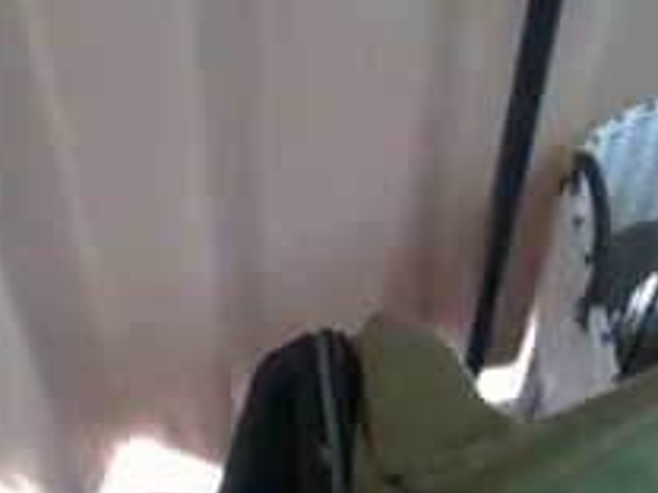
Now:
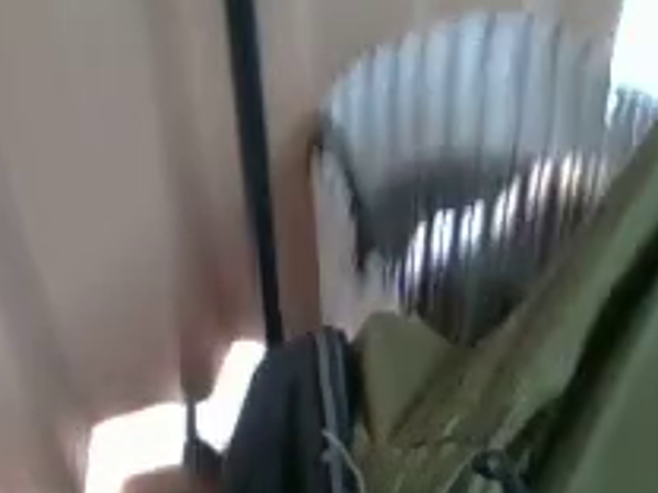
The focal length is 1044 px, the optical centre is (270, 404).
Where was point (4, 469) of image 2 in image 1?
[177, 402]
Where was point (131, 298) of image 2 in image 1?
[342, 277]
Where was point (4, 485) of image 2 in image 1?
[173, 417]
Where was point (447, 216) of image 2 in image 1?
out of view
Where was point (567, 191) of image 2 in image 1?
out of view
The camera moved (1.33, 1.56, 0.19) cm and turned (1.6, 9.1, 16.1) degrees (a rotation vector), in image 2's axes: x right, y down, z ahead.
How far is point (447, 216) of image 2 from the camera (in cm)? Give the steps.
In image 1: out of view, so can't triangulate
Depth by eye ≈ 119.0 cm
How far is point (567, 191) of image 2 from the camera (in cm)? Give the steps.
In image 1: out of view, so can't triangulate
Depth by eye ≈ 112.7 cm
